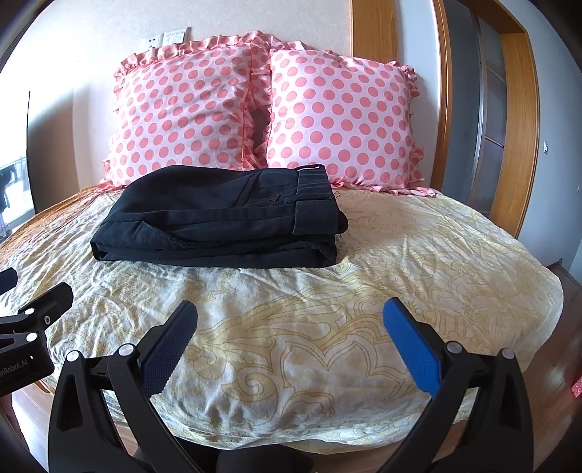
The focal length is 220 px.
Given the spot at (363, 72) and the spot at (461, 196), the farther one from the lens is the spot at (461, 196).
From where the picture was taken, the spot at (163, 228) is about 8.0 inches away.
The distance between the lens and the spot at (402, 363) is 4.9 inches.
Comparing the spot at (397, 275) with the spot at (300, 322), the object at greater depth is the spot at (397, 275).
